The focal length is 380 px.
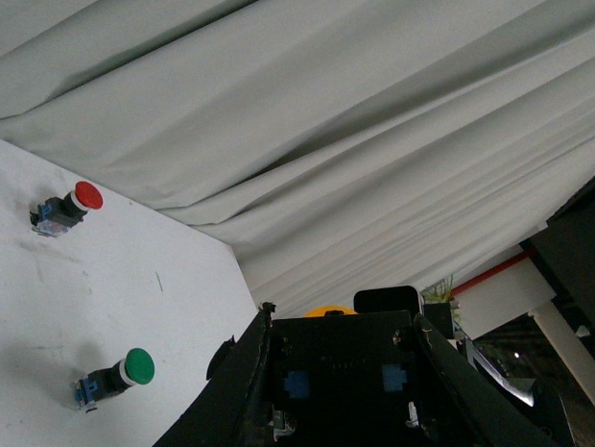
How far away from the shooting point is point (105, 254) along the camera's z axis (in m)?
0.543

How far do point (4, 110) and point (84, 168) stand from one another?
5.74 inches

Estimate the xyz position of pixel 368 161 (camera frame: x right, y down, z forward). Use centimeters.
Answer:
(14.4, -12.7, 78.3)

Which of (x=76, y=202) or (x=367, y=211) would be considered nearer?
(x=76, y=202)

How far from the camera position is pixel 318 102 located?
2.004 feet

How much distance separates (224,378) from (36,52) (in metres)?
0.438

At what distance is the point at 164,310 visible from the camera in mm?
604

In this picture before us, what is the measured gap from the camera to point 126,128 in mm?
517

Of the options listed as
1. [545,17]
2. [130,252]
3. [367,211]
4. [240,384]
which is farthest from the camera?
[367,211]

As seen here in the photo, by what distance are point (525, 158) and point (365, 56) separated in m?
0.849

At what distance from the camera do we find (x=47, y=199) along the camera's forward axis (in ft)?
1.630

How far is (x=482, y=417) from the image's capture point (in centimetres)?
6.4

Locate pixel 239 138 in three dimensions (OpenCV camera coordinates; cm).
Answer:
(-9.4, -13.6, 62.3)

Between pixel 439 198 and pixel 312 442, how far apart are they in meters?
1.126

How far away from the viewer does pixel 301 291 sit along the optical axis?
127.9 cm

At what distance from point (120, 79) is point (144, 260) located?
29.6 centimetres

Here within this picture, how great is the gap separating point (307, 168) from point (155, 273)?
33.1 centimetres

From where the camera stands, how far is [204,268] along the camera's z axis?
0.823 metres

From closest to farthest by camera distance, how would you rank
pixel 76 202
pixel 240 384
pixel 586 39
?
pixel 240 384 → pixel 76 202 → pixel 586 39

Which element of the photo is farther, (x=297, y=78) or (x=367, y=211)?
(x=367, y=211)

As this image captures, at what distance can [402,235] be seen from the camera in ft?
4.128

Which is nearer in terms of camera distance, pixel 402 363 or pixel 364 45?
pixel 402 363

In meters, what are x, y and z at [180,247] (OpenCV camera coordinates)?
(-0.234, 0.048, 0.771)
